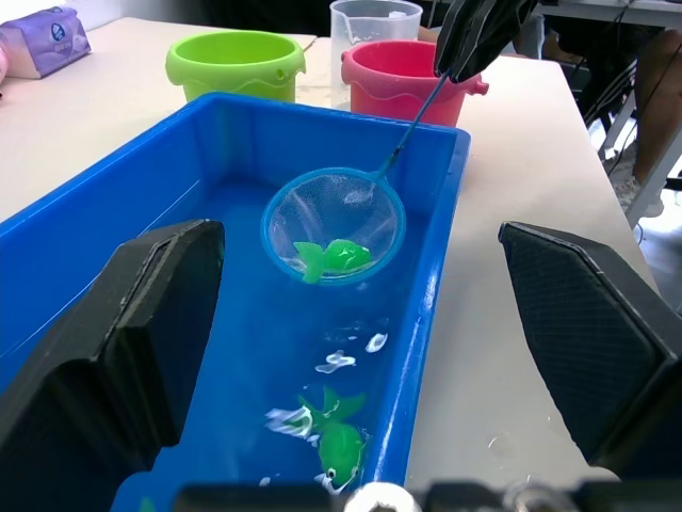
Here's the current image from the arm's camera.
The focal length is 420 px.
**Are the camera and the spot at (174, 187) separated by more than 22 inches?**
nope

**which one is more distant the spot at (194, 52) or the spot at (208, 179)**
the spot at (194, 52)

**Of the spot at (136, 466) and the spot at (194, 102), which lies nearer to the camera?**
the spot at (136, 466)

**If I'm looking through this camera, how far away is the spot at (245, 114) in inches? Roughly is fine.**
12 inches

**Say the depth of the spot at (382, 96). Use inches. Roughly is fine.**
13 inches

